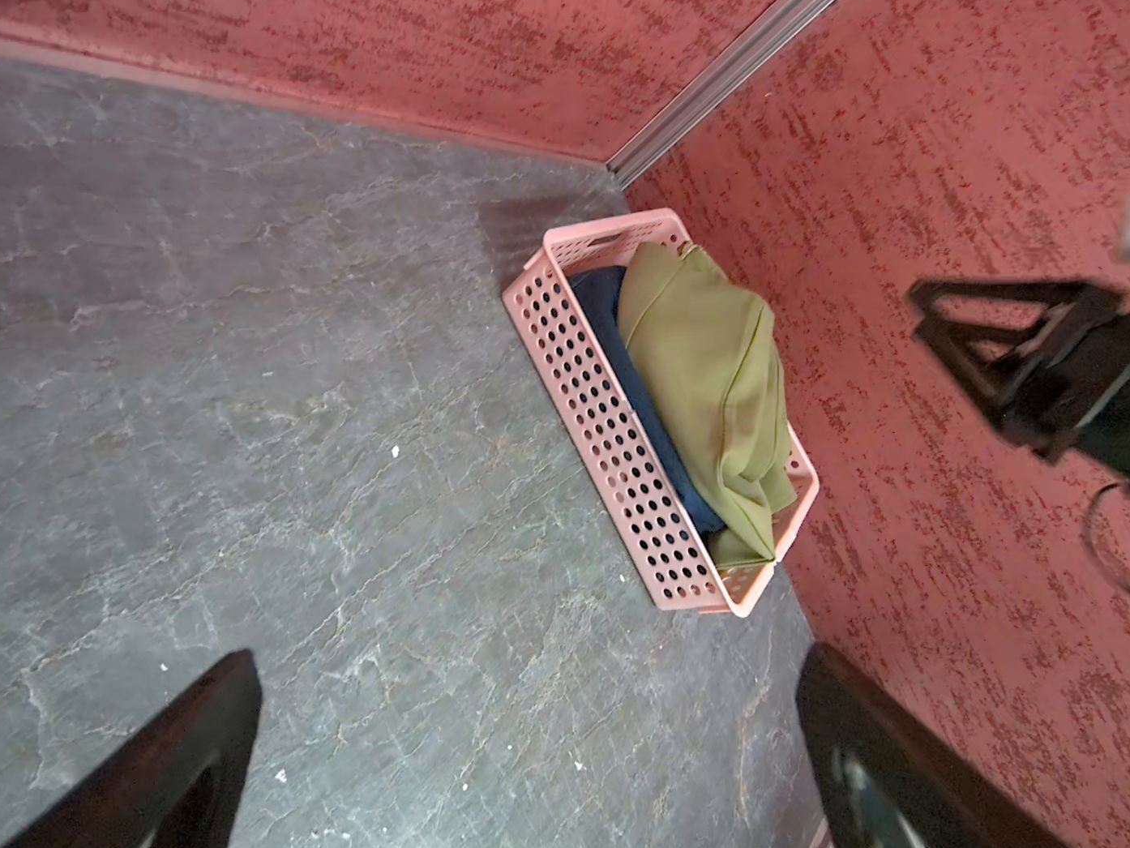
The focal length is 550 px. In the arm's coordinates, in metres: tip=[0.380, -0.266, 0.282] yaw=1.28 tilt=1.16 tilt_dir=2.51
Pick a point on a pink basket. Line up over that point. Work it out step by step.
Pink basket: pixel (597, 423)
Spot straight below the gripper: (198, 720)
Offset right in the image ≈ 0.248 m
Offset up in the image ≈ 0.213 m
Image right, in the arm's axes = (cos(yaw), sin(yaw)) = (cos(1.28), sin(1.28)) = (0.287, 0.958)
Image up, in the arm's axes = (-sin(yaw), cos(yaw)) = (-0.958, 0.287)
Move = offset right × image right + offset up × image up = 0.248 × (0.287, 0.958) + 0.213 × (-0.958, 0.287) = (-0.133, 0.299) m
Target = tip + move = (0.380, -0.266) + (-0.133, 0.299) = (0.247, 0.033) m
Distance to move = √((-0.133)² + 0.299²) = 0.327 m
Lined up to begin with (within 0.02 m)? 0.327 ≥ 0.02, so no
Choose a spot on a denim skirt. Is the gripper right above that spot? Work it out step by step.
Denim skirt: pixel (597, 295)
Spot straight below the gripper: (198, 720)
Offset right in the image ≈ 0.219 m
Offset up in the image ≈ 0.309 m
Image right, in the arm's axes = (cos(yaw), sin(yaw)) = (cos(1.28), sin(1.28)) = (0.287, 0.958)
Image up, in the arm's axes = (-sin(yaw), cos(yaw)) = (-0.958, 0.287)
Move = offset right × image right + offset up × image up = 0.219 × (0.287, 0.958) + 0.309 × (-0.958, 0.287) = (-0.233, 0.298) m
Target = tip + move = (0.380, -0.266) + (-0.233, 0.298) = (0.147, 0.032) m
Distance to move = √((-0.233)² + 0.298²) = 0.378 m
Lined up (within 0.02 m)? 0.378 ≥ 0.02, so no
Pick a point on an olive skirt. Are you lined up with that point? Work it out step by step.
Olive skirt: pixel (707, 388)
Spot straight below the gripper: (198, 720)
Offset right in the image ≈ 0.282 m
Offset up in the image ≈ 0.216 m
Image right, in the arm's axes = (cos(yaw), sin(yaw)) = (cos(1.28), sin(1.28)) = (0.287, 0.958)
Image up, in the arm's axes = (-sin(yaw), cos(yaw)) = (-0.958, 0.287)
Move = offset right × image right + offset up × image up = 0.282 × (0.287, 0.958) + 0.216 × (-0.958, 0.287) = (-0.126, 0.332) m
Target = tip + move = (0.380, -0.266) + (-0.126, 0.332) = (0.254, 0.066) m
Distance to move = √((-0.126)² + 0.332²) = 0.355 m
Lined up (within 0.02 m)? 0.355 ≥ 0.02, so no
